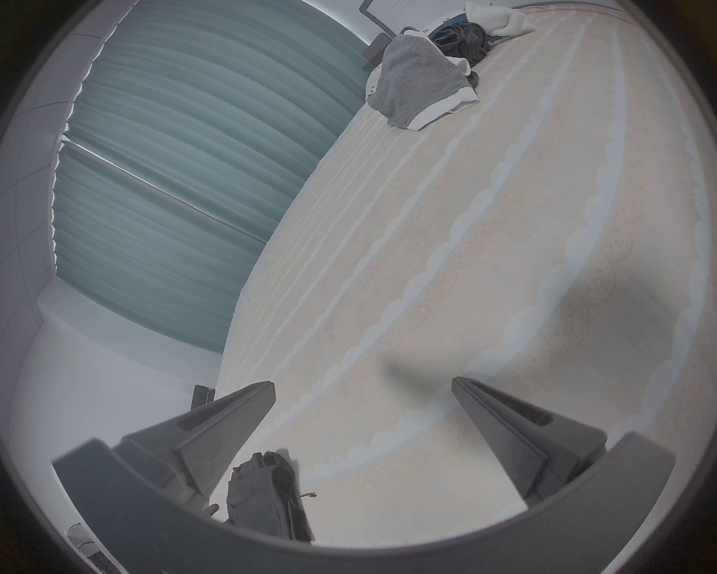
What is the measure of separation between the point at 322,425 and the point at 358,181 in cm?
37.1

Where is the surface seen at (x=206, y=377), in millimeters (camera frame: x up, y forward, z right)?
(-1021, 1729, -1713)

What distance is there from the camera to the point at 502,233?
104mm

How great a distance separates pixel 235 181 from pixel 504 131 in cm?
157.1

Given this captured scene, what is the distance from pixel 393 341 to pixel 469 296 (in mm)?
63

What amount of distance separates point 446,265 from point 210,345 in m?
2.649

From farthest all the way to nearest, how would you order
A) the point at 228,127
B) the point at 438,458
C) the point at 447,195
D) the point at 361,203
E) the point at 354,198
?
1. the point at 228,127
2. the point at 354,198
3. the point at 361,203
4. the point at 447,195
5. the point at 438,458

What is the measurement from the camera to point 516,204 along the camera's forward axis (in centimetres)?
10.1

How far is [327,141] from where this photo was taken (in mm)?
1179

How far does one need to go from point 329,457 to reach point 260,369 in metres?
0.259

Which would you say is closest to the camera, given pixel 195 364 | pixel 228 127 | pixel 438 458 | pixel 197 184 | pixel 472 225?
pixel 438 458

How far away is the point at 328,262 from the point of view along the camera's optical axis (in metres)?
0.282

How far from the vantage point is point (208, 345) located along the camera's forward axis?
1909 mm

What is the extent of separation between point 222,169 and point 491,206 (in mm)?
1613

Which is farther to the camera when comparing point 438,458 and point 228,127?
point 228,127

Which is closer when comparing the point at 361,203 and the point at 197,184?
the point at 361,203

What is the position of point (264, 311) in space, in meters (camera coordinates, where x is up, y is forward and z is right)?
(-0.063, 0.471, -0.242)

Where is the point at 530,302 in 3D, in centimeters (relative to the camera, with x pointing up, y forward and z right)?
(-0.8, 8.1, 9.0)

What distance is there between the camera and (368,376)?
0.477 feet

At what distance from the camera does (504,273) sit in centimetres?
9.7

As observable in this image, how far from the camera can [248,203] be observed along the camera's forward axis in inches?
50.06

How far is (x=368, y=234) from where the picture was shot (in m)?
0.228

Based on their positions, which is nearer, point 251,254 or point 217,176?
point 217,176
